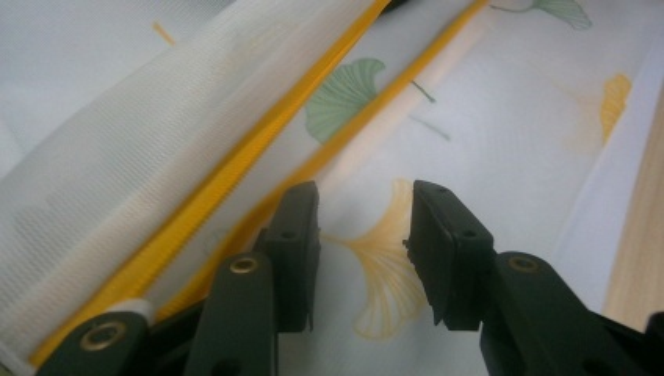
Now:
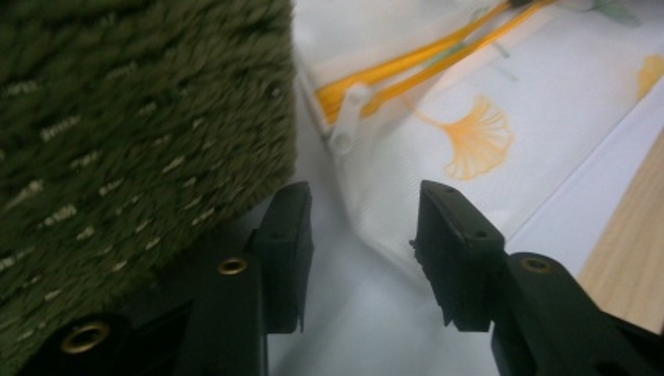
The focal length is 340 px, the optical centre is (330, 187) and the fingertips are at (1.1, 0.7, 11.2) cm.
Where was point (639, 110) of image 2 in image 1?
[607, 153]
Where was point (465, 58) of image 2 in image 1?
[376, 117]
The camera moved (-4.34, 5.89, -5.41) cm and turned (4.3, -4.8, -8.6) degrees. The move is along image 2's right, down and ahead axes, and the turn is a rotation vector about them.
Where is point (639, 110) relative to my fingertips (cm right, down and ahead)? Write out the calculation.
Match in image 1: (607, 153)
Lens distortion: small
Corrected for the turn = (607, 153) rotated by (-4.3, 4.8, 8.6) degrees = (658, 224)
Disparity in y = 224 - 110 = 114 px
Pixels from centre = 224 - 187 = 37 px
Depth = (focal length * move down - pixels from centre * move ahead) / disparity = (340 * 5.89 - 37 * (-5.41)) / 114 = (2002.6 - (-200.17)) / 114 = 2202.77 / 114 = 19.3 cm
Right of the camera ≈ 17.7 cm
Down from the camera ≈ -4.4 cm
Offset = (right, down, depth) - fingertips = (17.7, -4.4, 19.3) - (1.1, 0.7, 11.2) = (16.6, -5.1, 8.1) cm
Would the fingertips close on that exact spot? no
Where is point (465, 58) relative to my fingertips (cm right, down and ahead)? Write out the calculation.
Match in image 1: (376, 117)
Lens distortion: small
Corrected for the turn = (376, 117) rotated by (-4.3, 4.8, 8.6) degrees = (413, 152)
Disparity in y = 152 - 58 = 94 px
Pixels from centre = 152 - 187 = -35 px
Depth = (focal length * move down - pixels from centre * move ahead) / disparity = (340 * 5.89 - (-35) * (-5.41)) / 94 = (2002.6 - 189.35) / 94 = 1813.25 / 94 = 19.3 cm
Right of the camera ≈ 7.8 cm
Down from the camera ≈ -7.4 cm
Offset = (right, down, depth) - fingertips = (7.8, -7.4, 19.3) - (1.1, 0.7, 11.2) = (6.7, -8.1, 8.1) cm
Would the fingertips close on that exact spot? no
